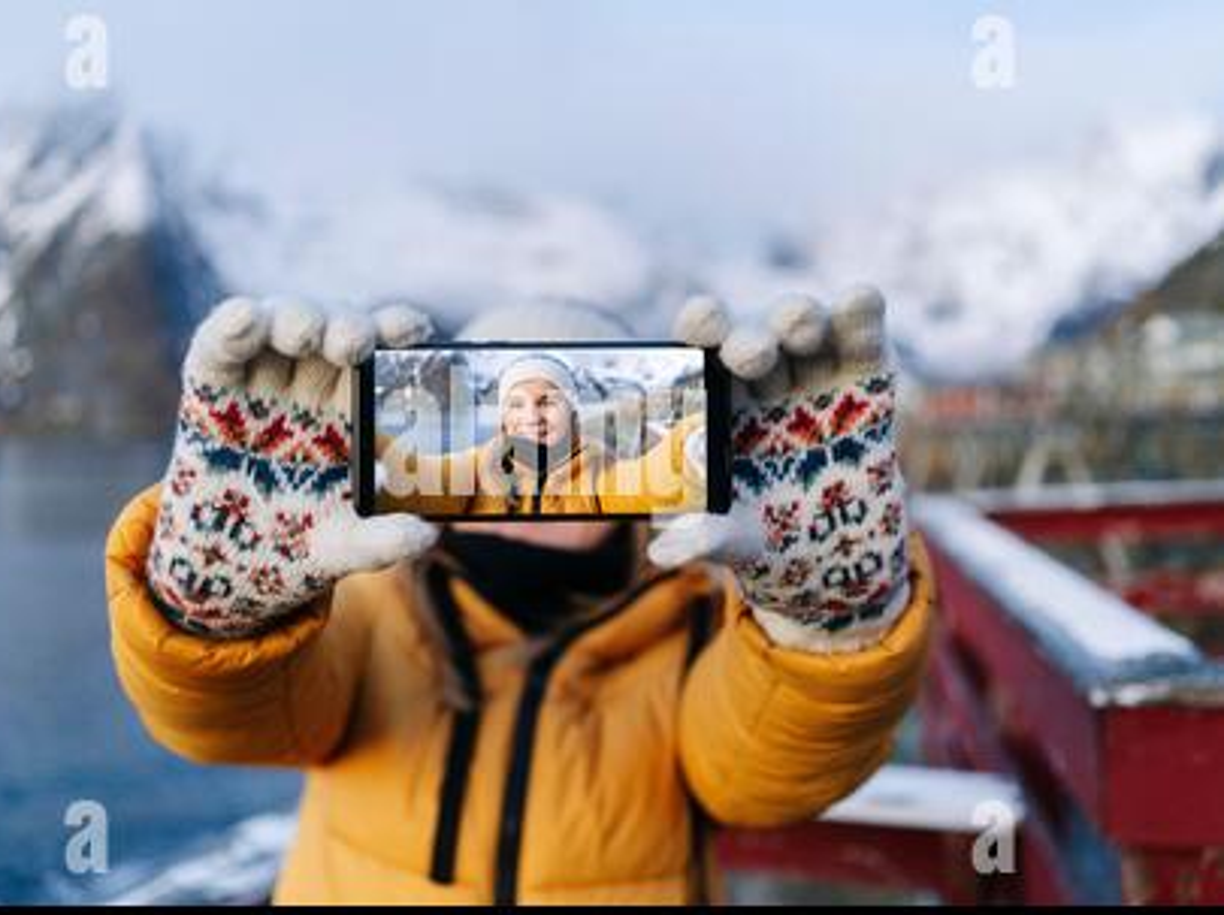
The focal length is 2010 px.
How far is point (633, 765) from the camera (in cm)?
114.5
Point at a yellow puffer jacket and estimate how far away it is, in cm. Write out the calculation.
Location: (530, 744)
Edges: (143, 720), (887, 750)
Span in pixels = √((887 - 143)² + (750 - 720)²) = 745 px
Real span ≈ 41.7 cm
Distance = focal length × real span / span in pixels = 2010 × 41.7 / 745 = 112.5 cm
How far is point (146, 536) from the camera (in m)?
0.922
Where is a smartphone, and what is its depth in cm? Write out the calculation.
Location: (542, 430)
Edges: (355, 433), (726, 430)
Span in pixels = √((726 - 355)² + (433 - 430)²) = 371 px
Real span ≈ 15.7 cm
Distance = focal length × real span / span in pixels = 2010 × 15.7 / 371 = 85.1 cm
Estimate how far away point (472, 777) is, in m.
1.127
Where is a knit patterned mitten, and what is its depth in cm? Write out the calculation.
Location: (805, 472)
Edges: (793, 300), (820, 647)
Span in pixels = √((820 - 793)² + (647 - 300)²) = 348 px
Real span ≈ 15.0 cm
Distance = focal length × real span / span in pixels = 2010 × 15.0 / 348 = 86.6 cm
